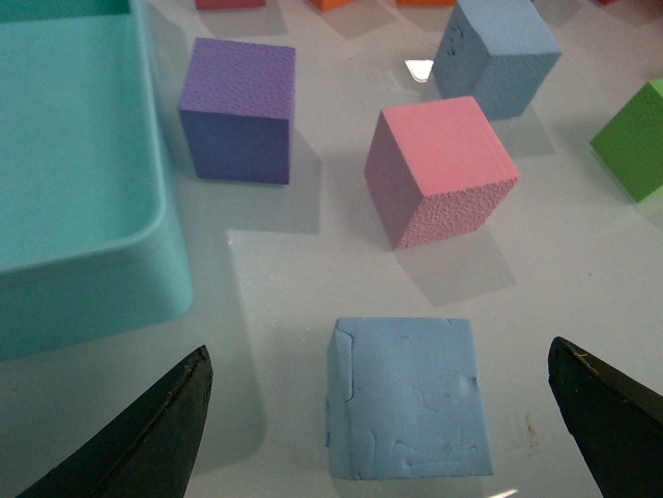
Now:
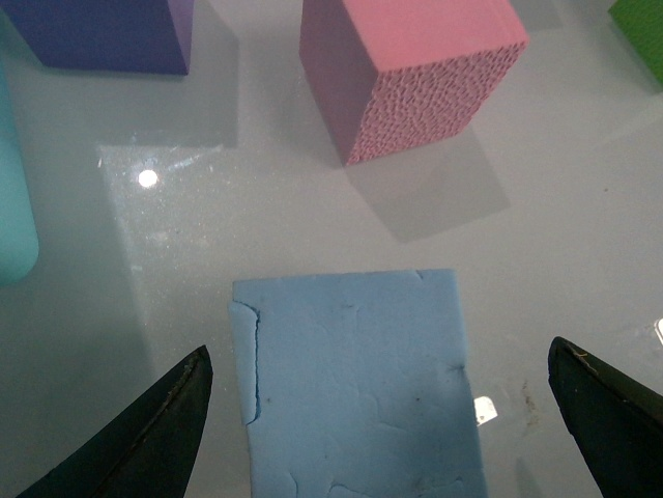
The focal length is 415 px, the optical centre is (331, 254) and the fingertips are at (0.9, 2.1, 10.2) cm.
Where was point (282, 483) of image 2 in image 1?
[367, 438]
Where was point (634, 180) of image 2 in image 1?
[612, 268]
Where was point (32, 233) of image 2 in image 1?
[190, 285]
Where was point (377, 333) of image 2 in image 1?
[422, 354]
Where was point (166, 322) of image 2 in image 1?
[269, 352]
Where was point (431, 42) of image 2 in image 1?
[456, 178]
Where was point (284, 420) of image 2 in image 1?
[368, 401]
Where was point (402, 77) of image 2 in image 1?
[438, 198]
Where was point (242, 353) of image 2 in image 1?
[344, 360]
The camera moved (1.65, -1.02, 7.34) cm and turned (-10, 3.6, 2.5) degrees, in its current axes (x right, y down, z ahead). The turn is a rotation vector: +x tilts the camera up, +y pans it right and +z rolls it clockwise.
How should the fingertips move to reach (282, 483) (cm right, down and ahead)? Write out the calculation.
In image 1: (367, 438)
Lens distortion: small
Without the rotation = (367, 438) rotated by (10, -3.6, -2.5) degrees = (345, 355)
Disparity in y = 355 - 483 = -128 px
Pixels from centre = 355 - 254 = 101 px
Depth = (focal length * move down - pixels from centre * move ahead) / disparity = (415 * (-1.02) - 101 * 7.34) / (-128) = (-423.3 - 741.34) / (-128) = -1164.64 / (-128) = 9.1 cm
Right of the camera = (x - centre x) * depth / focal length = (282 - 331) * 9.1 / 415 = -1.1 cm
Down from the camera = (y - centre y) * depth / focal length = (483 - 254) * 9.1 / 415 = 5.0 cm
From the fingertips = (right, down, depth) - fingertips = (-1.1, 5.0, 9.1) - (0.9, 2.1, 10.2) = (-2.0, 2.9, -1.1) cm
Between the fingers? no
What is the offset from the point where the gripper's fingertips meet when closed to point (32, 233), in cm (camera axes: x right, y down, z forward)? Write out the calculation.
In image 1: (190, 285)
Lens distortion: small
Without the rotation = (190, 285) rotated by (10, -3.6, -2.5) degrees = (160, 219)
Disparity in x = 160 - 32 = 128 px
Pixels from centre = 160 - 331 = -171 px
Depth = (focal length * move right - pixels from centre * move ahead) / disparity = (415 * 1.65 - (-171) * 7.34) / 128 = (684.75 - (-1255.14)) / 128 = 1939.89 / 128 = 15.2 cm
Right of the camera ~ -11.1 cm
Down from the camera ~ -0.8 cm
From the fingertips = (right, down, depth) - fingertips = (-11.1, -0.8, 15.2) - (0.9, 2.1, 10.2) = (-12.0, -2.9, 5.0) cm
Between the fingers? no
